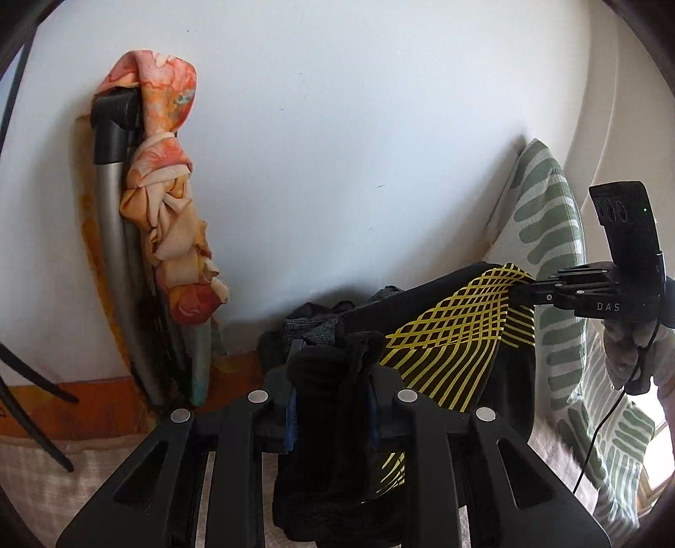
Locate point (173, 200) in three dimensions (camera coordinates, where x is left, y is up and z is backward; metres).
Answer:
(0.085, 0.043, -0.114)

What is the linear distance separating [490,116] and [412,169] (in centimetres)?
18.0

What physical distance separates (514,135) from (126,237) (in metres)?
0.548

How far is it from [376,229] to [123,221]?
0.264 metres

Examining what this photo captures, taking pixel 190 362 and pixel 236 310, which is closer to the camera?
pixel 190 362

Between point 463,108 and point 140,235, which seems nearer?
point 140,235

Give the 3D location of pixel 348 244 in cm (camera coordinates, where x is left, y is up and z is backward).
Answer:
(-1.8, 4.2, -29.8)

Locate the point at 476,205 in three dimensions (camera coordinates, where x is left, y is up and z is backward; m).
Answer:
(-0.252, 0.133, -0.392)

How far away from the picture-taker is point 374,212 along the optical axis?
0.285m

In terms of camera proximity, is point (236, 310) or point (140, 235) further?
point (236, 310)

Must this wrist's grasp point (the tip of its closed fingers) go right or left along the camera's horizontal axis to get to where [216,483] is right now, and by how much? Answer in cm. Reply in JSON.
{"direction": "left", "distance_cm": 2.8}

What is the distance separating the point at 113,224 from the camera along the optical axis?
0.096 meters

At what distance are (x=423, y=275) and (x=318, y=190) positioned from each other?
28.0cm

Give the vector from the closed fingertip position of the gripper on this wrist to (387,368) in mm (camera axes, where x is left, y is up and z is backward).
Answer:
(-22, -1, 31)

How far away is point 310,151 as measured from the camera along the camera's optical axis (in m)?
0.202

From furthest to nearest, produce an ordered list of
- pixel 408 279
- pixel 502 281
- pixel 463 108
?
pixel 408 279
pixel 463 108
pixel 502 281

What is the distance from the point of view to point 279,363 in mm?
267

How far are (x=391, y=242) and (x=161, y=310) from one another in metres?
0.280

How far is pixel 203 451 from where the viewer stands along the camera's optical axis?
0.063m

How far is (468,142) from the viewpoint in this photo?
0.285 meters

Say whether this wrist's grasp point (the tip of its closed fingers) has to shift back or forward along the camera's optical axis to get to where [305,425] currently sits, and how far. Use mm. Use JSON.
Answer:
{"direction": "back", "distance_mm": 39}

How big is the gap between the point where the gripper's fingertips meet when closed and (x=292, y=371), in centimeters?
3.7

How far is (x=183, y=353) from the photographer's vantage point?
0.199 meters

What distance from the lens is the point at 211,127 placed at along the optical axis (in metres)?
0.147

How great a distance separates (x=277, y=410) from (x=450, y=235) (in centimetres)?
41.5

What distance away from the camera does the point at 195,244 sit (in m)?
0.138

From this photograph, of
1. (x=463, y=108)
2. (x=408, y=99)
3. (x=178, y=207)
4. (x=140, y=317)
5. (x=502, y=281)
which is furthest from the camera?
(x=463, y=108)
